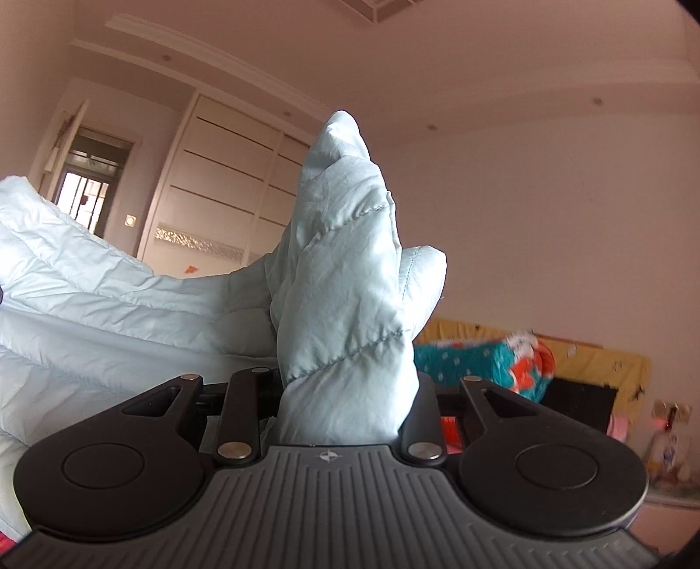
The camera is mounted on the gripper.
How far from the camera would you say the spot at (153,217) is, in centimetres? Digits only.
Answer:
215.4
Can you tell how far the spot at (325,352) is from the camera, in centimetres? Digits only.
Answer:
8.2
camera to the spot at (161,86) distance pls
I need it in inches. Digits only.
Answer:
86.0
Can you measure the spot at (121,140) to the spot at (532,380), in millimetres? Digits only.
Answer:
3391
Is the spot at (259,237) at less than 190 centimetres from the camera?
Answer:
No.
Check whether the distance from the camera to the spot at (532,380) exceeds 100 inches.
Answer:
No.
